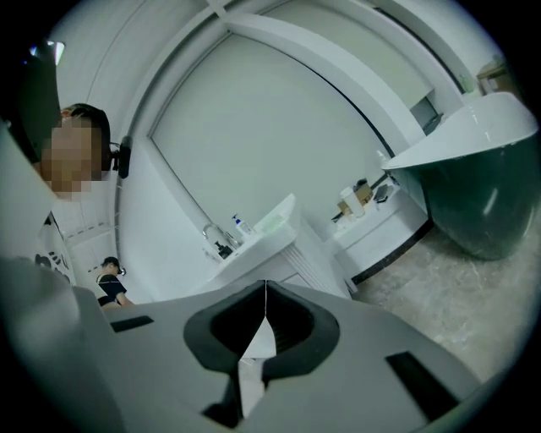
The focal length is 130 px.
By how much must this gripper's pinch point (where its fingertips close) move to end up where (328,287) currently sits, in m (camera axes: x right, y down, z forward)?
(0.189, 0.151, 0.231)

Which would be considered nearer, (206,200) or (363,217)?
(363,217)

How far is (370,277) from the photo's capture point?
711 mm

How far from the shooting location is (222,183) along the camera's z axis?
102.6 cm

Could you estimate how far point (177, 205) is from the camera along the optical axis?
3.238ft

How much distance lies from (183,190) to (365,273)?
65.98 inches

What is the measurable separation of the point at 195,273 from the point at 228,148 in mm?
1257

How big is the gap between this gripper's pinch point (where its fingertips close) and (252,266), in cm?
23.9

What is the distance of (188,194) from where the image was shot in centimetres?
112.3

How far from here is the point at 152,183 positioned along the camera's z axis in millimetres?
1016

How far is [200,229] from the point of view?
1014 millimetres

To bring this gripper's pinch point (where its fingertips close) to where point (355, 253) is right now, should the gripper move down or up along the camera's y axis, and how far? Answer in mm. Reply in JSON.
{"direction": "down", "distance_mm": 170}

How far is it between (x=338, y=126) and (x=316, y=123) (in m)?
0.16

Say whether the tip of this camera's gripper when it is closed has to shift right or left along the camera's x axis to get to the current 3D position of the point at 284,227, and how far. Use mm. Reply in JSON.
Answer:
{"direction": "right", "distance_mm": 43}

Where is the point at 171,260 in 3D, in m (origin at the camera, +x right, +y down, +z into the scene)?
(-1.149, 0.497, 1.273)

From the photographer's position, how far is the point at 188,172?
1075mm

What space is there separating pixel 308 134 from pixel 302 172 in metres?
0.28

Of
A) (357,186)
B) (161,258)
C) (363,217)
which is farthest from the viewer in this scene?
(161,258)

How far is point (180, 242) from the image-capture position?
1111 millimetres

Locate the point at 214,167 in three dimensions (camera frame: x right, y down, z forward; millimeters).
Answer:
(-456, -437, 1002)

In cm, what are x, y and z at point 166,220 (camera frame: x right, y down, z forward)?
(-100.5, 1.1, 108.4)

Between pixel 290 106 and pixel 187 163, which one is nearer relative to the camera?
pixel 290 106

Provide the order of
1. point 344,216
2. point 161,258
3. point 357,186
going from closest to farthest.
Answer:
1. point 357,186
2. point 344,216
3. point 161,258

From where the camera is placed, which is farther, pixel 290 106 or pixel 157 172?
pixel 157 172

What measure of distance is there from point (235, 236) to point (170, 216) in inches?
26.30

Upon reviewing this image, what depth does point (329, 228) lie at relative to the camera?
2.778 ft

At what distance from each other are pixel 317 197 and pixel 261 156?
1.670 ft
